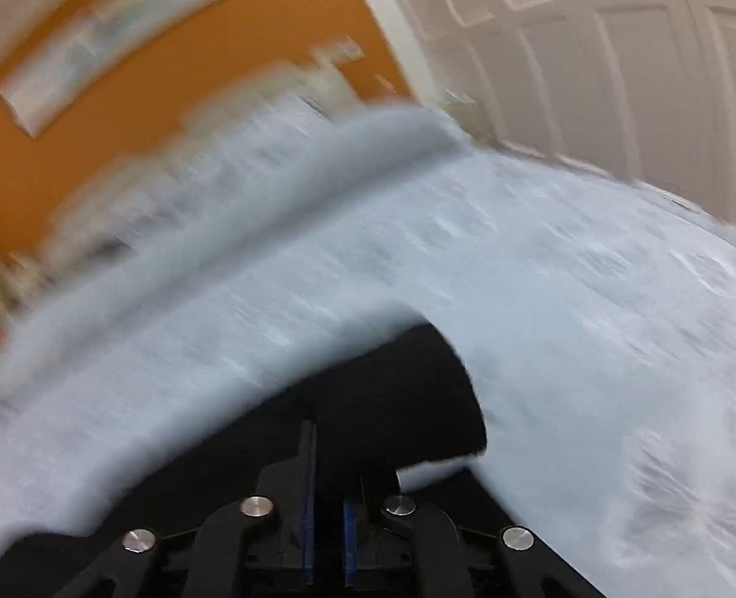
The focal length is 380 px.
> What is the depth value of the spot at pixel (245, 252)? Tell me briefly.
833 millimeters from the camera.
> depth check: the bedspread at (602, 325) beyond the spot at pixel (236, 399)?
no
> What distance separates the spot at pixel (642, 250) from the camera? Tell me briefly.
It's about 314 millimeters away.
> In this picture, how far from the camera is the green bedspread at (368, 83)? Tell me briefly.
I don't see any green bedspread in this image.
